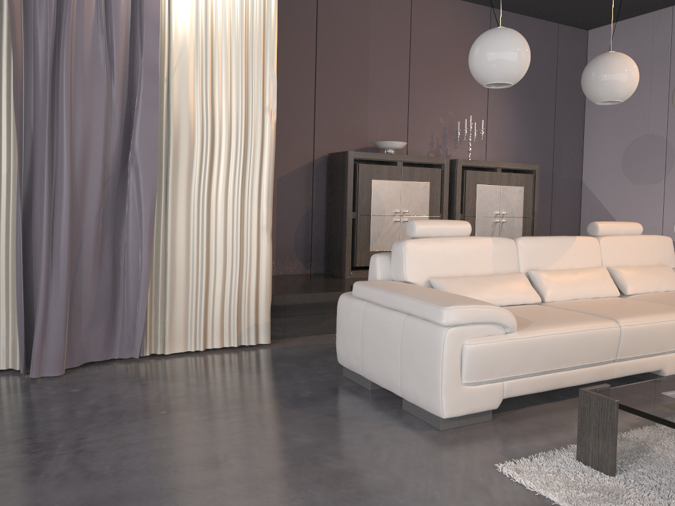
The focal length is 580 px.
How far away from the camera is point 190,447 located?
2.22 m

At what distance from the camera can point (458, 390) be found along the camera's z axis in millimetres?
2430

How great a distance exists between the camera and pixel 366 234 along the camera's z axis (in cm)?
498

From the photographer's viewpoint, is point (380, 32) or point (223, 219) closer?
point (223, 219)

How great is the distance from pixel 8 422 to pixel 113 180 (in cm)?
134

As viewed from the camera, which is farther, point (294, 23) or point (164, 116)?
point (294, 23)

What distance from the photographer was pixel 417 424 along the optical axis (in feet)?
8.21

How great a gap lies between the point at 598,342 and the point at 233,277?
6.90 ft

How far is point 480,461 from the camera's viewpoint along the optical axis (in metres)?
2.16

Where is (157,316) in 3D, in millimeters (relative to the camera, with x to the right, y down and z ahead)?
(-1065, 546, 3450)

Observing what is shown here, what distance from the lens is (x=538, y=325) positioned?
8.81ft

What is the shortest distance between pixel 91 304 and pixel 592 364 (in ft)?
8.54

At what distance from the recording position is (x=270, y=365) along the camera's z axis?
335 cm

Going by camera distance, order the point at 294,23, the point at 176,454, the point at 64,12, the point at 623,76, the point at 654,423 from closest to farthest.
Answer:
the point at 176,454 < the point at 654,423 < the point at 64,12 < the point at 623,76 < the point at 294,23

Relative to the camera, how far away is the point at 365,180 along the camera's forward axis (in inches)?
195

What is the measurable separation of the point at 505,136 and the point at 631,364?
3661mm

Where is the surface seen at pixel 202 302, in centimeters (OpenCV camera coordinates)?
(-82, 48, 355)

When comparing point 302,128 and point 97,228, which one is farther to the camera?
point 302,128

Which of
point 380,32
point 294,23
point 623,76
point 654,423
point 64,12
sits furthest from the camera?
point 380,32

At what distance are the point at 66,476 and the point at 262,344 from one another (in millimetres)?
1898

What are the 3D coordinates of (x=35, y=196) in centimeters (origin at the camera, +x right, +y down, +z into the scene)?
(-155, -14, 300)

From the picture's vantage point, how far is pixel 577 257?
3.68 m

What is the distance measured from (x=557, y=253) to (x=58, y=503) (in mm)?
2931
